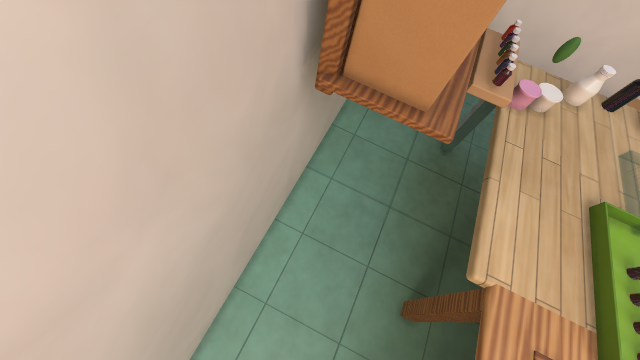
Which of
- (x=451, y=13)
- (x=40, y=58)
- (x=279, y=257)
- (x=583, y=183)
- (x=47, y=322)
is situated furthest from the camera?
(x=279, y=257)

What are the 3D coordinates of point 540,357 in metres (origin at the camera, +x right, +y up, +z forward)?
(0.616, -0.496, 0.751)

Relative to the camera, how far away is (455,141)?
1925mm

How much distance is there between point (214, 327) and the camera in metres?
1.308

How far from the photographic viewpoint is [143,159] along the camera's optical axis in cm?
40.0

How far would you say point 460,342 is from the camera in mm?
1432

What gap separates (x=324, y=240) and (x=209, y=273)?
0.770 metres

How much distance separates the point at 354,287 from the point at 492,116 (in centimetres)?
188.7

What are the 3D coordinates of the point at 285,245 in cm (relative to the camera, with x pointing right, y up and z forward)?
(-19.7, -37.5, 154.0)

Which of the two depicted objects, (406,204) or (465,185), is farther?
(465,185)

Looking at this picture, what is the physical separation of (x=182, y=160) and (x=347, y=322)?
4.132 ft

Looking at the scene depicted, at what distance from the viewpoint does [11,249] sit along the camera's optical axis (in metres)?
0.283

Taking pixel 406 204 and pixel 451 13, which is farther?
pixel 406 204

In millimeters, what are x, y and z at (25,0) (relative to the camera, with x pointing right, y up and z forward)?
(-228, 139, 209)

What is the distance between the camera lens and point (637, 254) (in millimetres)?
955

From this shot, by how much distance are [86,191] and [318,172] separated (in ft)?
4.878

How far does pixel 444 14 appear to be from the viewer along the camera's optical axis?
53.9cm

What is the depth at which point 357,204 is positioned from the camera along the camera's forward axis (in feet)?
5.657

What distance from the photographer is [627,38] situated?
1682 millimetres

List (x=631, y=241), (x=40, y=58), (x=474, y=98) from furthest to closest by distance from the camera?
1. (x=474, y=98)
2. (x=631, y=241)
3. (x=40, y=58)

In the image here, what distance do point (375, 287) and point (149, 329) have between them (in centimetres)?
112.5

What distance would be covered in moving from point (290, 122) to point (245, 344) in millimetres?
1076

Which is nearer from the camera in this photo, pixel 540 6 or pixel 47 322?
pixel 47 322
